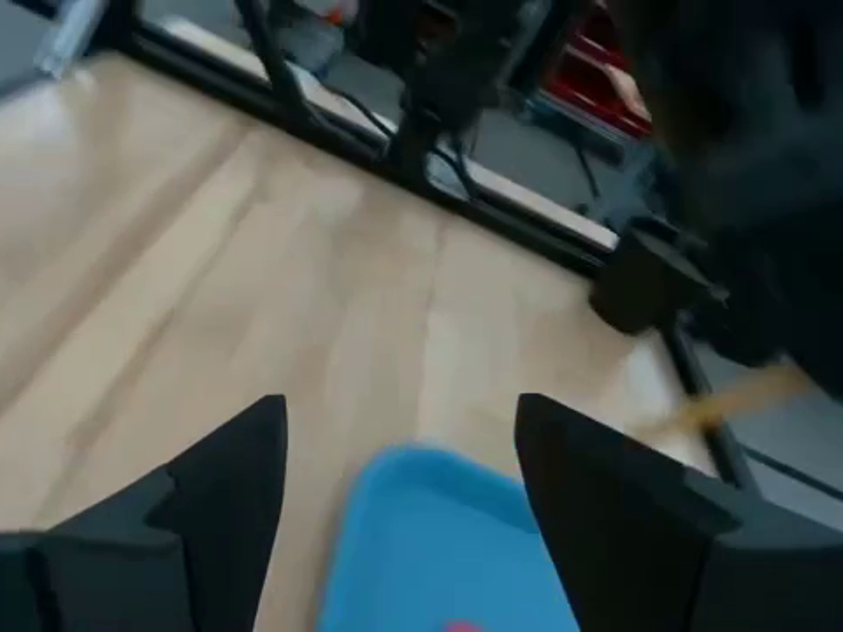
**Question:** Align with the tray seen at <441, 569>: left or right? Return JSON.
**Answer:** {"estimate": "right"}

**Question:** What's the forward offset of the tray seen at <441, 569> from the fingertips along the tool axis (millimeters)? A rough figure will do. Return JSON.
**Answer:** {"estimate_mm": 162}

